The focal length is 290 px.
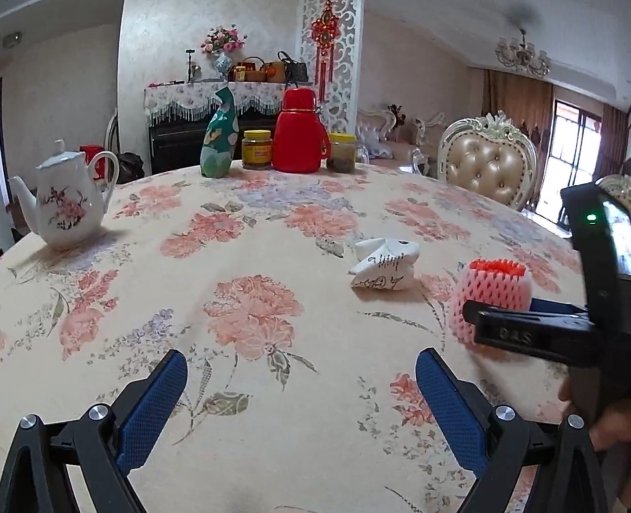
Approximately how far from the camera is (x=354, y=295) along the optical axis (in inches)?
11.45

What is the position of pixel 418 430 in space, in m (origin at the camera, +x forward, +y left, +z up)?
(0.158, -0.071, -0.115)

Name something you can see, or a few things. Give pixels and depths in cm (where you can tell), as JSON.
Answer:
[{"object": "net", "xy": [492, 293]}, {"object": "white teapot", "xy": [65, 205], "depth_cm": 28.8}, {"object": "wrapper", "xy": [385, 265], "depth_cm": 28.3}, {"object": "red flask", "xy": [301, 131], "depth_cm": 71.1}, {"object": "green bottle", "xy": [218, 140], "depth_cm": 64.5}]

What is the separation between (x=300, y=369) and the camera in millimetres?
202

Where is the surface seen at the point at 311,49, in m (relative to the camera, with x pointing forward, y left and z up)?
(2.313, 0.015, 2.065)

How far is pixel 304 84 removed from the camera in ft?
7.969

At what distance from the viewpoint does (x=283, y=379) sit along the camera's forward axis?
0.630 ft

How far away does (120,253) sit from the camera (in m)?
0.326

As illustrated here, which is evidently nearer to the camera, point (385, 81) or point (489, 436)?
point (489, 436)

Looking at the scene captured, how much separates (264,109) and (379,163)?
1.265 metres

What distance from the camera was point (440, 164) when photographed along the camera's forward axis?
1.336m

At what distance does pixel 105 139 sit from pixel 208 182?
88.71 inches

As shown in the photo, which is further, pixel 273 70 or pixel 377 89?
pixel 377 89

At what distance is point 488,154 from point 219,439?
1448 millimetres

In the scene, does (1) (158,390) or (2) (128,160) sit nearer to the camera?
(1) (158,390)

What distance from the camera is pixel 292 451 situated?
14.2 cm

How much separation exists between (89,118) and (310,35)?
2.338 meters

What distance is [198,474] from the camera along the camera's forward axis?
11.8cm
